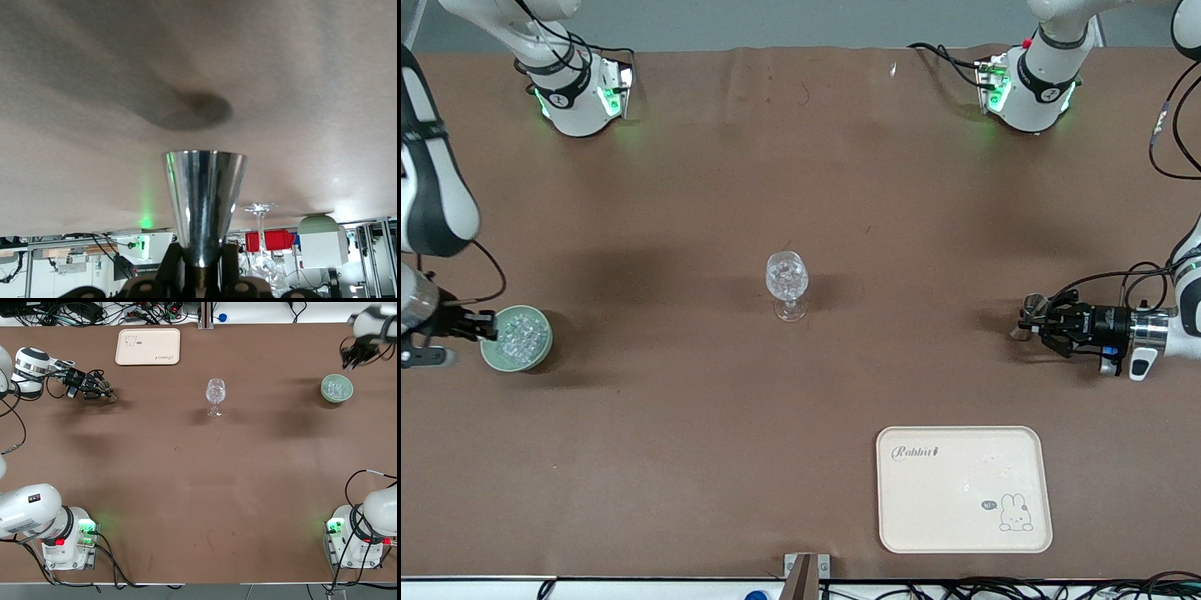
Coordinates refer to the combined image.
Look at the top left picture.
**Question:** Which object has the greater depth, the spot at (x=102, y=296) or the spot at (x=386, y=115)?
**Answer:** The spot at (x=386, y=115).

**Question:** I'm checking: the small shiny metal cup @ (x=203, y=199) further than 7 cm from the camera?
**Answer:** Yes.

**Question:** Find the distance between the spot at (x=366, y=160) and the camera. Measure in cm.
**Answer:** Around 26.7 cm.

